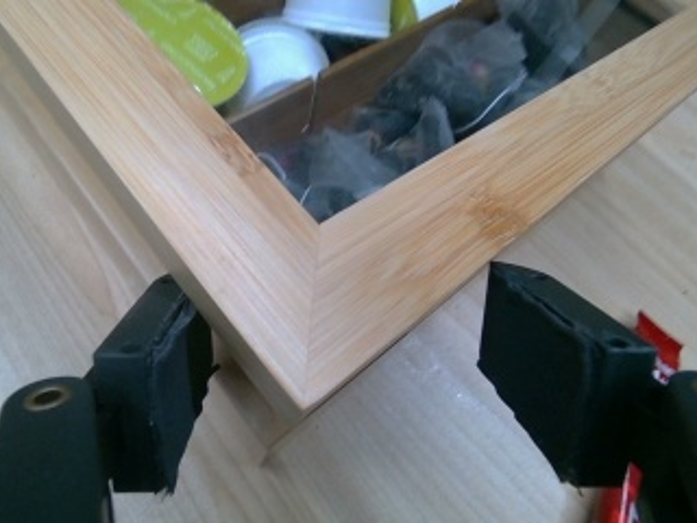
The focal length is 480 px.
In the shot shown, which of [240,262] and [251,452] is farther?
[251,452]

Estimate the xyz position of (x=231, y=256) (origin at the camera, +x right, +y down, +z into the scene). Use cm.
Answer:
(-2.0, -0.1, 8.1)

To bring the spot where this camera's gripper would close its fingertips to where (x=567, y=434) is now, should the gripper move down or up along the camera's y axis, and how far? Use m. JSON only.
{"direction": "down", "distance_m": 0.020}

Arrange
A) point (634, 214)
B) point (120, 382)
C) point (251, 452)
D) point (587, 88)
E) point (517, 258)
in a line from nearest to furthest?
point (120, 382) → point (587, 88) → point (251, 452) → point (517, 258) → point (634, 214)

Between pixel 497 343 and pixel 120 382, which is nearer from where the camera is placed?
pixel 120 382

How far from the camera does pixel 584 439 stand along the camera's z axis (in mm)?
74

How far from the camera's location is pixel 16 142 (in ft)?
0.658

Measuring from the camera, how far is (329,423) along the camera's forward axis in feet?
0.584

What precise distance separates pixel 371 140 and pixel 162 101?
9.0 cm

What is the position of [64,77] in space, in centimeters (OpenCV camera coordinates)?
(-5.5, -3.6, 8.7)

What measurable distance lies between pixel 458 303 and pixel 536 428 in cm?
12.8

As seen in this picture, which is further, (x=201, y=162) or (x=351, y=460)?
(x=351, y=460)

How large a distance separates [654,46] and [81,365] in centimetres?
23.5

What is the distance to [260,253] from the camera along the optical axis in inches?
3.25

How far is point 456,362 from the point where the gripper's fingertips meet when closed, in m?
0.103

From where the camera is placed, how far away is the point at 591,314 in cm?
7.9

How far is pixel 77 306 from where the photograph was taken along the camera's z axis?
17.6cm

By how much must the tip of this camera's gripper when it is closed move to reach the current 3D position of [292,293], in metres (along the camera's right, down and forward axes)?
(-0.008, -0.001, -0.032)

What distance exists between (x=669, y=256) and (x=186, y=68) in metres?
0.239

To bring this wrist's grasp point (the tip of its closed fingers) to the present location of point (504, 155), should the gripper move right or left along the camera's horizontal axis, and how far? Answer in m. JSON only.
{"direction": "right", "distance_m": 0.037}

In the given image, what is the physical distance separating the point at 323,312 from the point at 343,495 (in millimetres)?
115

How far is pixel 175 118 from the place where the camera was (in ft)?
0.296

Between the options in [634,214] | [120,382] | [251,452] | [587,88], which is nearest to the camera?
[120,382]

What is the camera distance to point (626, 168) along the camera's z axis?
0.879 ft

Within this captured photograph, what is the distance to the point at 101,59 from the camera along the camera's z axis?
3.60 inches

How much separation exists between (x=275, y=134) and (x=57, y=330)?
0.111 m

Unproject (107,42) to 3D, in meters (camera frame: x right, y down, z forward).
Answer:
(-0.050, -0.046, 0.094)
